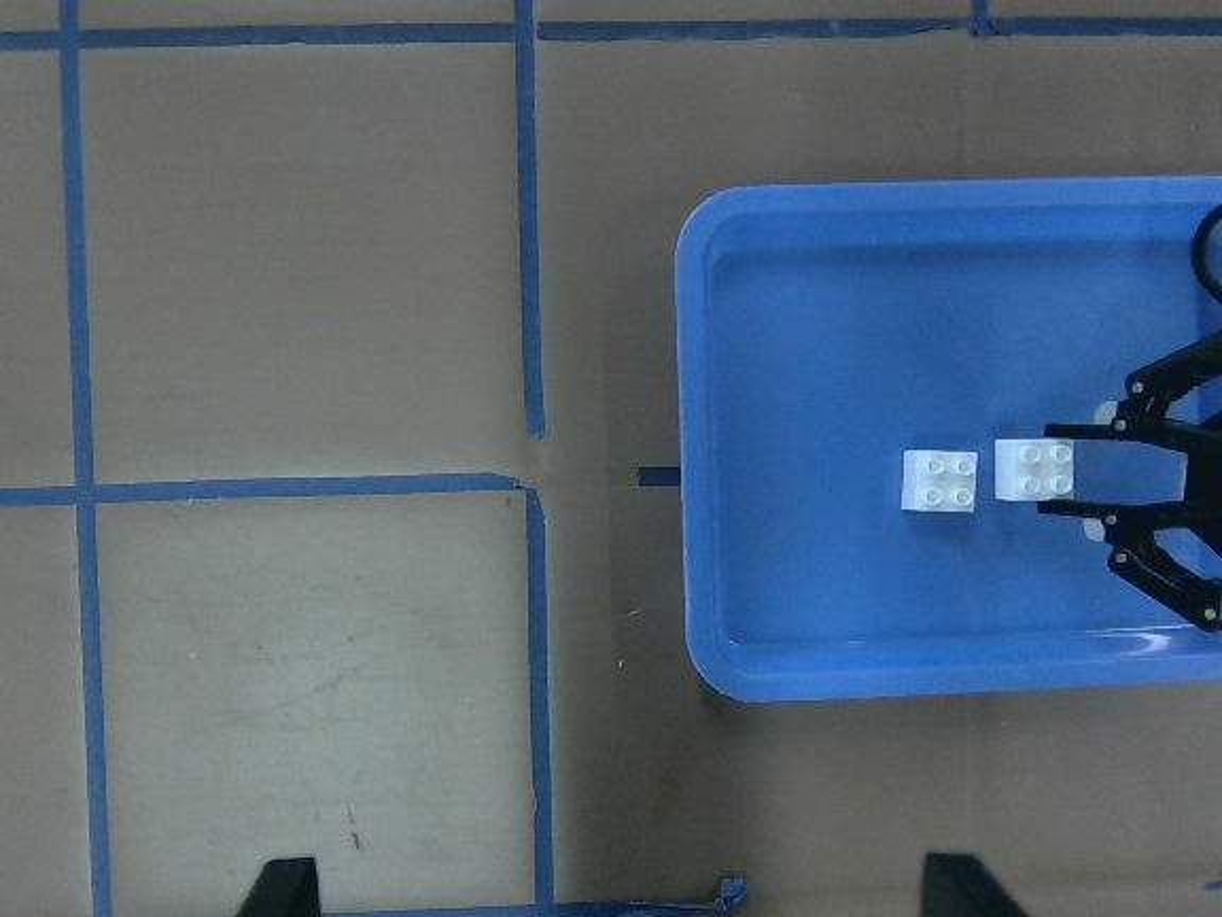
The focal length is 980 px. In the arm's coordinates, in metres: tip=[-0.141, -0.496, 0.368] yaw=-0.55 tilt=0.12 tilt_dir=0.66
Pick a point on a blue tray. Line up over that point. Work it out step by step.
Blue tray: pixel (866, 323)
Spot straight below the gripper: (548, 619)
Gap right in the image ≈ 0.176 m
Gap up in the image ≈ 0.157 m
Image right, in the arm's axes = (cos(yaw), sin(yaw)) = (cos(-0.55), sin(-0.55)) = (0.853, -0.523)
Image up, in the arm's axes = (-sin(yaw), cos(yaw)) = (0.523, 0.853)
Move = gap right × image right + gap up × image up = 0.176 × (0.853, -0.523) + 0.157 × (0.523, 0.853) = (0.232, 0.042) m
New position = tip + move = (-0.141, -0.496) + (0.232, 0.042) = (0.091, -0.454) m
Distance to move = √(0.232² + 0.042²) = 0.236 m
Already lined up (within 0.02 m)? 0.236 ≥ 0.02, so no
